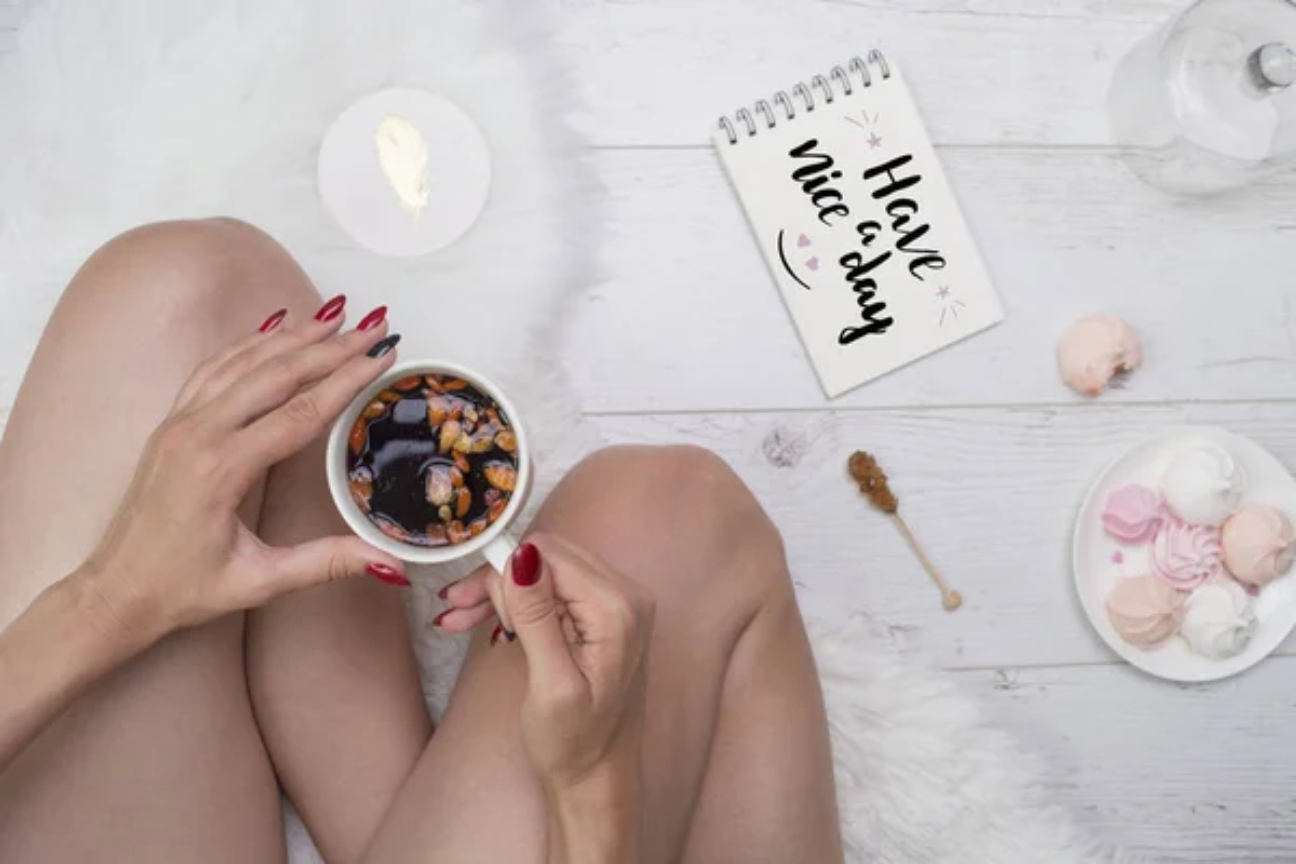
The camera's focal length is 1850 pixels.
Measured from the camera, the spot at column 776, row 335 is 96 cm away.
For the white ceramic mug versus the spot at column 1288, row 679, closer to the camera is the white ceramic mug.
The distance from the camera to the spiral notebook is 97 cm.
